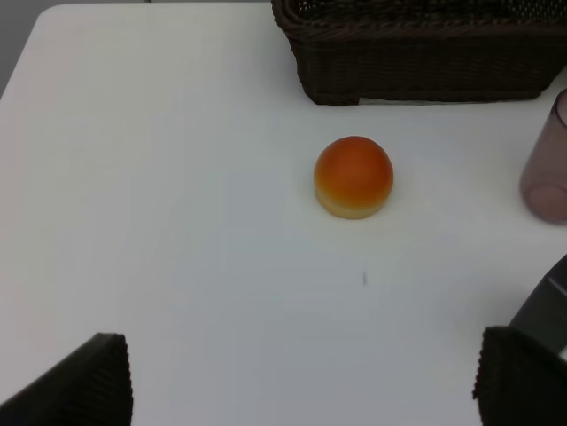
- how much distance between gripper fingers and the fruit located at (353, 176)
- 12.2 inches.
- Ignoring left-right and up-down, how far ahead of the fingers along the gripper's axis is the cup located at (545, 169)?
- 11.4 inches.
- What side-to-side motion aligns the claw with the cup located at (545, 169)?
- 7.6 inches to the right.
